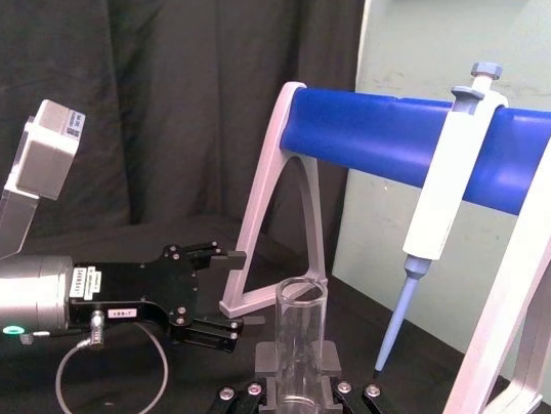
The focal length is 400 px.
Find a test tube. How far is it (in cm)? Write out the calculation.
Position in the image: (300, 295)
Endpoints: (276, 356), (320, 357)
Size in pixels = √((320 − 276)² + (357 − 356)²) = 44 px
True size ≈ 1.5 cm
Depth = focal length × true size / size in pixels = 400 × 1.5 / 44 = 13.6 cm
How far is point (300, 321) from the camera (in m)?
0.134
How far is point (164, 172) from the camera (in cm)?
75.7
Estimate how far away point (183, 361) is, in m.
0.413
